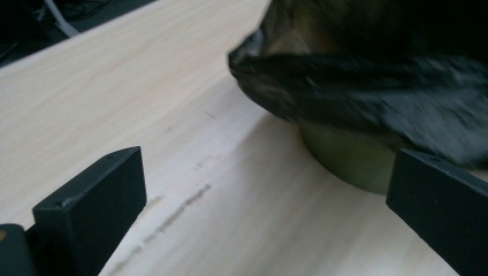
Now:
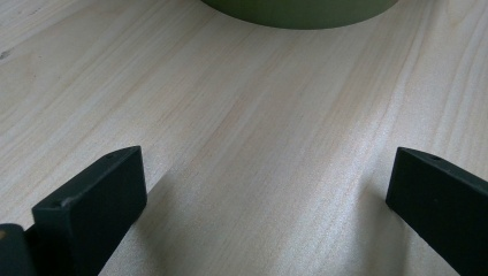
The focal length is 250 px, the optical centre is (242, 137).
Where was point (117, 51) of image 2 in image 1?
[270, 193]
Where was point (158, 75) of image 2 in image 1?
[296, 216]
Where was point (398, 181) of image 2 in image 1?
on the gripper
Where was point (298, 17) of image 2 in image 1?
[383, 189]
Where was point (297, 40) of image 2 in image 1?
[381, 202]
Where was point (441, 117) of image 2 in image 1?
out of view
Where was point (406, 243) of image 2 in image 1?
out of view
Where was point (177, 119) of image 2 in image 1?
[311, 250]
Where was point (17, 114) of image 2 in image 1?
[220, 230]
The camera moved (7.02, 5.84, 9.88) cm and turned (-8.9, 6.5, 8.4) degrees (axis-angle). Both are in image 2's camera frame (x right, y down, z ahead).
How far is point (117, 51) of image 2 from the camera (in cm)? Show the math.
Match in image 1: (270, 193)
Lens distortion: small
With the camera's turn undone = (270, 193) rotated by (8.9, -6.5, -8.4) degrees = (246, 151)
Disparity in x = 246 - 117 = 129 px
Pixels from centre = 246 - 242 = 4 px
Depth = (focal length * move right - pixels from centre * move ahead) / disparity = (250 * 7.02 - 4 * 9.88) / 129 = (1755 - 39.52) / 129 = 1715.48 / 129 = 13.3 cm
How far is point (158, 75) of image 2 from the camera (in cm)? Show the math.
Match in image 1: (296, 216)
Lens distortion: small
With the camera's turn undone = (296, 216) rotated by (8.9, -6.5, -8.4) degrees = (273, 168)
Disparity in x = 273 - 158 = 115 px
Pixels from centre = 273 - 242 = 31 px
Depth = (focal length * move right - pixels from centre * move ahead) / disparity = (250 * 7.02 - 31 * 9.88) / 115 = (1755 - 306.28) / 115 = 1448.72 / 115 = 12.6 cm
